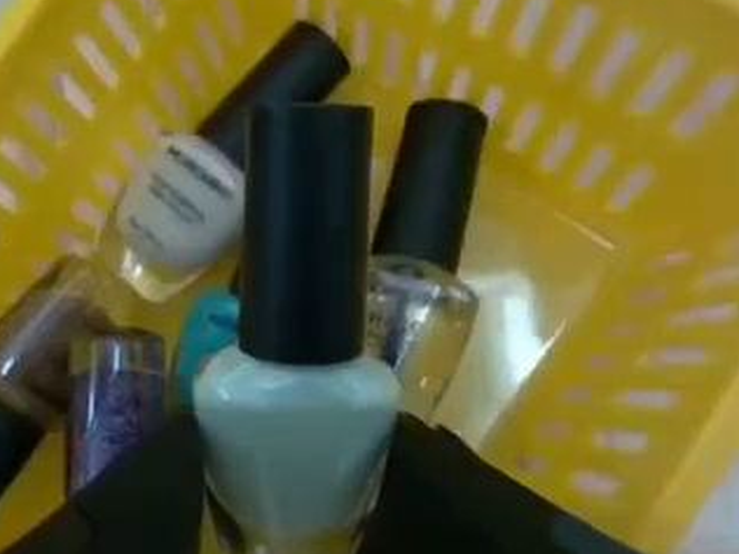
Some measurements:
Measured point to point, the surface at column 192, row 73 and the surface at column 522, row 503 are 4.6 in apart.
From the lens, the surface at column 459, row 127 is about 5.7 in away.
The straight-line distance between the surface at column 8, row 316 and the surface at column 24, row 29 is 2.0 in.
From the viewpoint of this photo, the surface at column 8, row 316 is 5.2 in away.
Relative to the camera, the surface at column 192, row 73 is deeper than the surface at column 24, row 29 by 1.6 in.
From the lens, the surface at column 139, row 382 is about 5.0 in away.
Looking through the camera, the surface at column 230, row 361 is about 3.8 in away.
Between the surface at column 459, row 127 and the surface at column 230, row 361, the distance is 2.8 in.
